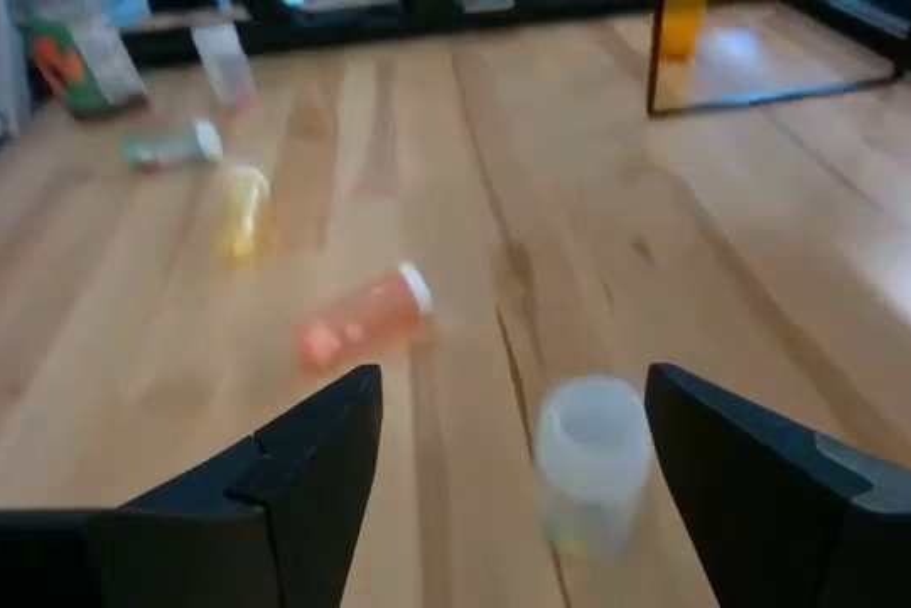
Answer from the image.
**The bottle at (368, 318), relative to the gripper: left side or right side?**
left

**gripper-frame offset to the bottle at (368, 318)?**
60 millimeters to the left, 42 millimeters down, 138 millimeters forward

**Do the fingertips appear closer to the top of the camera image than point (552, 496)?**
yes

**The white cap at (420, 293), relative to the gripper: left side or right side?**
left

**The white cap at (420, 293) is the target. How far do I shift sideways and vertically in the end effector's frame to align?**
36 millimeters to the left, 32 millimeters down

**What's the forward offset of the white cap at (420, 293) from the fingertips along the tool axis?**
143 millimeters

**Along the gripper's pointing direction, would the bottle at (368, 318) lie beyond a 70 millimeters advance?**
yes

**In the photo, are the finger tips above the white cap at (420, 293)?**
no

